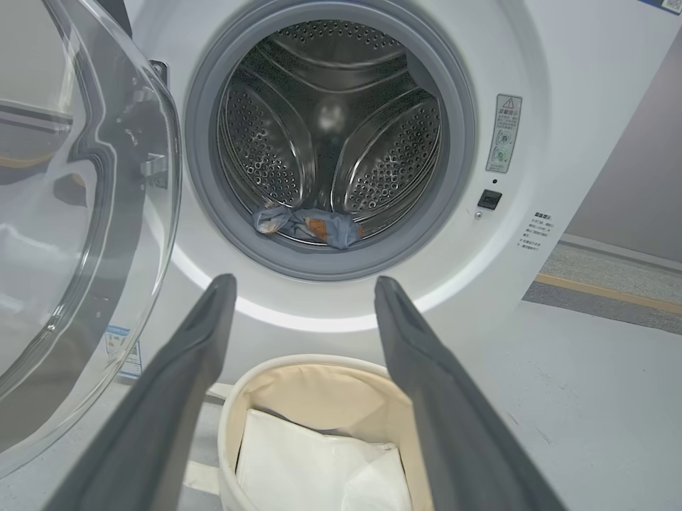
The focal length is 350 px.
In camera coordinates, pixel 543,286 has a depth of 124.1 cm.
In this image, the depth of pixel 284,260 is roughly 48.9 cm.
Measured from the camera, pixel 484,266 is 44.7 cm away.
Seen from the camera, pixel 658,412 lies at a depth of 89.2 cm.
In camera coordinates, pixel 298,235 has a depth of 53.8 cm.
Straight-line distance, pixel 658,412 to pixel 484,266: 85.1 cm.
A string stretched from pixel 543,286 to pixel 621,270 would measure 31.5 cm.
From the viewpoint of this photo, pixel 621,270 is 128.1 cm away.
